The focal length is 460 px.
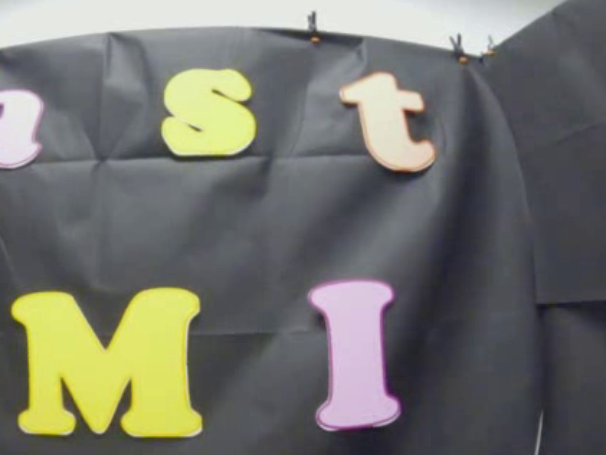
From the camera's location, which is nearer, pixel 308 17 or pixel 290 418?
pixel 290 418

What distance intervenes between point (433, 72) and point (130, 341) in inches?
39.91

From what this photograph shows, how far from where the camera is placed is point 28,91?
898mm

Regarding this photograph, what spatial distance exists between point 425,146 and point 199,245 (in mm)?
560

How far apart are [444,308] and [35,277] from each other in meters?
0.792

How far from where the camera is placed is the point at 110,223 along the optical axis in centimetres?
81.3

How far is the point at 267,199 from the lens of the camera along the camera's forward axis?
2.961 ft

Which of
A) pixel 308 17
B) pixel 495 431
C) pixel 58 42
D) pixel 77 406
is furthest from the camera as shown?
pixel 308 17

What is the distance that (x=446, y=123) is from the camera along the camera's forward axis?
40.64 inches

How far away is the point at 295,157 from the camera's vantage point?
942 millimetres

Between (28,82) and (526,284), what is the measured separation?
3.984ft

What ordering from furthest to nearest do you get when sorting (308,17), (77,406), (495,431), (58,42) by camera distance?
(308,17), (58,42), (495,431), (77,406)

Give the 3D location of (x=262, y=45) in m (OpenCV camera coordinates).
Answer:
(-0.065, -0.519, 1.061)

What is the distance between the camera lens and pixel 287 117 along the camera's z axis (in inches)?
38.92

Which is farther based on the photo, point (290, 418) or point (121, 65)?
point (121, 65)

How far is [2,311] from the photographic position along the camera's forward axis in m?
0.707

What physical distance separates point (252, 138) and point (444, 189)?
1.353 ft

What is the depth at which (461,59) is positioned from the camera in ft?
3.693

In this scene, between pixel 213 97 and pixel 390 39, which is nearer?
pixel 213 97

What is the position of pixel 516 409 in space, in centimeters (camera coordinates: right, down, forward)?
(46.8, 38.3, 81.9)

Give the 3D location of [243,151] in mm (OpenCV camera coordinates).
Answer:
(-112, -178, 936)

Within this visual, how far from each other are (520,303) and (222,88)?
2.660ft

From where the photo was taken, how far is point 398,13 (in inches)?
46.74
